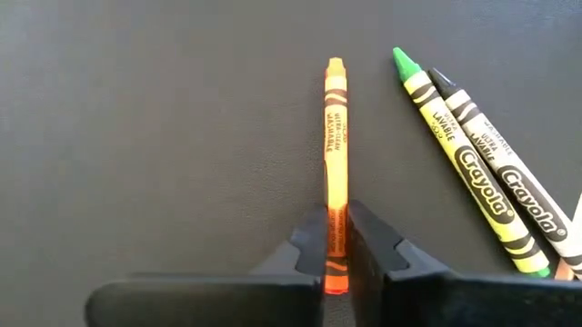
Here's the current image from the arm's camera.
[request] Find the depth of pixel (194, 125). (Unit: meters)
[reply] 0.122m.
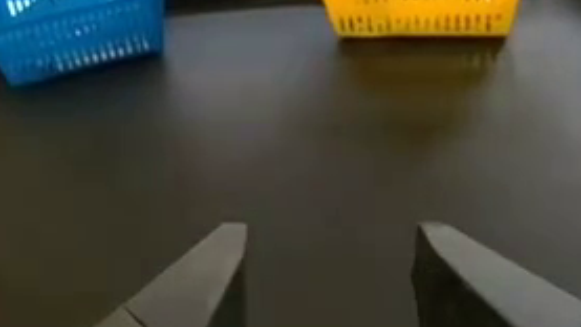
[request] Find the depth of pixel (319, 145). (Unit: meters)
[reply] 0.407m.
